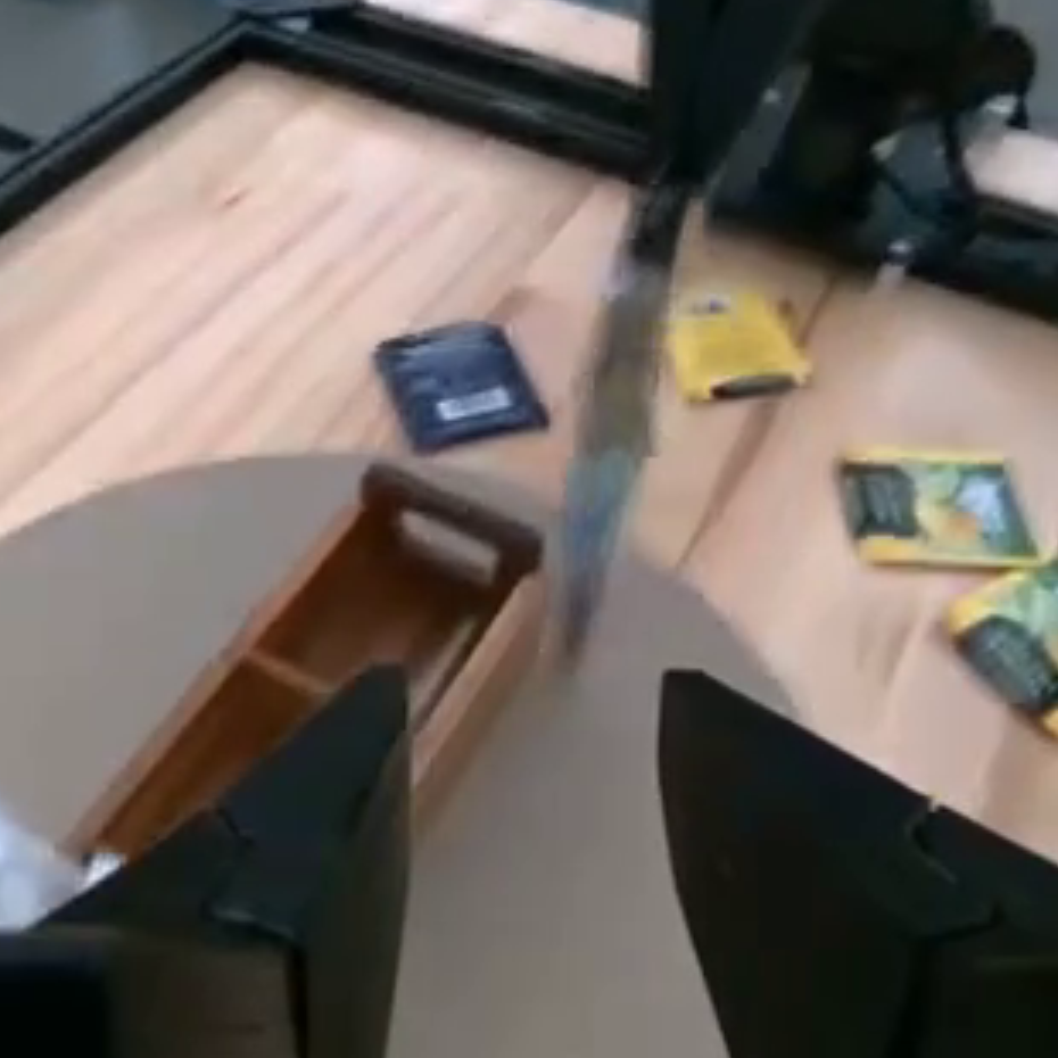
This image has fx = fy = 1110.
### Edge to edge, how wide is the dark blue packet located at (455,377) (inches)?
I'd put it at 2.5 in.

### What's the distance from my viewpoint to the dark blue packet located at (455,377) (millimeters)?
514 mm or so.

